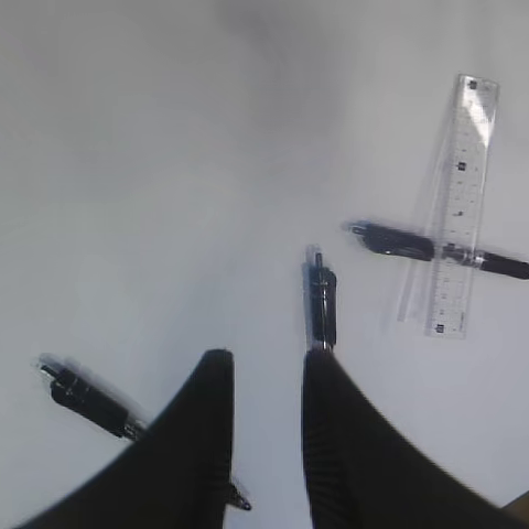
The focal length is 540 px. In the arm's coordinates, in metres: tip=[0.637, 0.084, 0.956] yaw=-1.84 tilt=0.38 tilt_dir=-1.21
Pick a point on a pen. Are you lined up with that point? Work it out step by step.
Pen: pixel (382, 239)
Spot straight below the gripper: (164, 258)
Gap right in the image ≈ 0.128 m
Gap up in the image ≈ 0.007 m
Image right, in the arm's axes = (cos(yaw), sin(yaw)) = (cos(-1.84), sin(-1.84)) = (-0.266, -0.964)
Image up, in the arm's axes = (-sin(yaw), cos(yaw)) = (0.964, -0.266)
Move = gap right · image right + gap up · image up = 0.128 · (-0.266, -0.964) + 0.007 · (0.964, -0.266) = (-0.027, -0.125) m
New position = tip + move = (0.637, 0.084) + (-0.027, -0.125) = (0.610, -0.041) m
Length of the move = √((-0.027)² + (-0.125)²) = 0.128 m
Lined up (within 0.02 m)? 0.128 ≥ 0.02, so no
